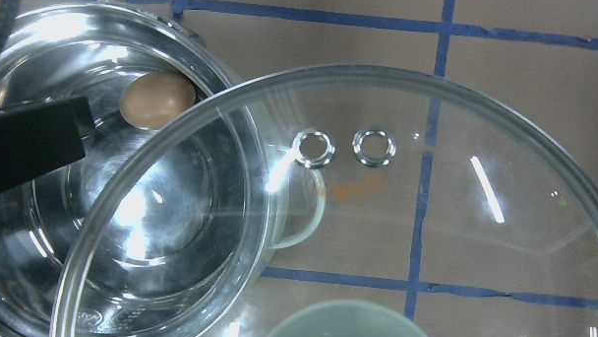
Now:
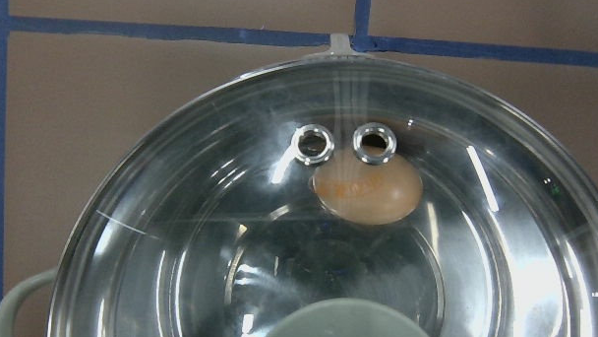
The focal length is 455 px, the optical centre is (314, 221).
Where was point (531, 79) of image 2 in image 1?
[304, 33]
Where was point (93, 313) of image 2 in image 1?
out of view
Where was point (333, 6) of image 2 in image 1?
out of view
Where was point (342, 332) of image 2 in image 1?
moved
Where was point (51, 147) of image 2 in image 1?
out of view
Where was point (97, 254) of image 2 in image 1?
out of view
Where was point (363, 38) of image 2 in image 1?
out of view
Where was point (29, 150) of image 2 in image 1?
out of view
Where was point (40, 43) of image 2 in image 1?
out of view
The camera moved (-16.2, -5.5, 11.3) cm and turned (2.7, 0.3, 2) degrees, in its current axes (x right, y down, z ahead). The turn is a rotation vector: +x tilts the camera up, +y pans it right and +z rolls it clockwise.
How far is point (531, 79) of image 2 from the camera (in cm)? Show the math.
In image 1: (304, 33)
Lens distortion: small
Without the rotation = (304, 33) rotated by (-2.7, -0.3, -2) degrees = (296, 58)
Shift in x = 296 - 531 = -235 px
Pixels from centre = 296 - 314 = -18 px
Depth = (focal length * move right - pixels from centre * move ahead) / shift = (455 * (-16.2) - (-18) * 11.3) / (-235) = (-7371 - (-203.4)) / (-235) = -7167.6 / (-235) = 30.5 cm
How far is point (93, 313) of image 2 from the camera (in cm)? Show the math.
In image 1: out of view, so can't triangulate
Estimated depth ≈ 19.5 cm
